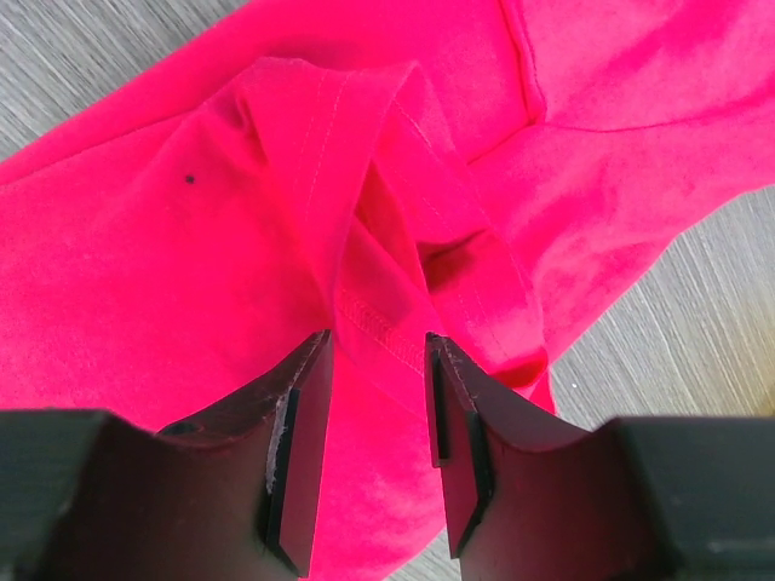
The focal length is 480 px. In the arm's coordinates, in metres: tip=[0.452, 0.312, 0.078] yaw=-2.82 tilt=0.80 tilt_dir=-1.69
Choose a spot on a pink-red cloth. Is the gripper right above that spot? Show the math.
Pink-red cloth: at (383, 172)
Spot straight below the gripper: (365, 336)
Gap right in the picture ~ 0.008 m
Gap up in the picture ~ 0.055 m
Picture right, in the arm's axes = (cos(yaw), sin(yaw)) = (cos(-2.82), sin(-2.82)) = (-0.949, -0.316)
Picture up, in the arm's axes = (-sin(yaw), cos(yaw)) = (0.316, -0.949)
Move = gap right * picture right + gap up * picture up = 0.008 * (-0.949, -0.316) + 0.055 * (0.316, -0.949) = (0.010, -0.055) m
New position = tip + move = (0.452, 0.312) + (0.010, -0.055) = (0.462, 0.257) m
Distance to move = sqrt(0.010**2 + (-0.055)**2) = 0.056 m
Lined up (within 0.02 m)? 0.056 >= 0.02, so no
